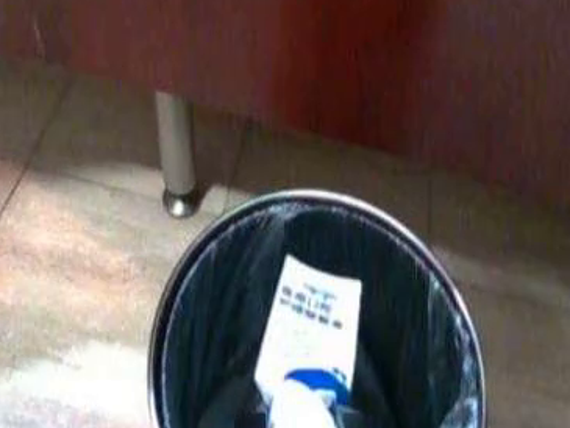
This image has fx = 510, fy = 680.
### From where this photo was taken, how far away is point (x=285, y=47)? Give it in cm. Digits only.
50.9

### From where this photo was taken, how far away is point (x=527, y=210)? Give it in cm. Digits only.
80.9

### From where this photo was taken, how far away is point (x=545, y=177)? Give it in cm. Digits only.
53.9

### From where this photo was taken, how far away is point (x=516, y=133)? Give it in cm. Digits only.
51.5

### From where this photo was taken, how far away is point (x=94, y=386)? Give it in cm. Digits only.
60.6

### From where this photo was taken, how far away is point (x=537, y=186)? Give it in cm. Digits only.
54.6

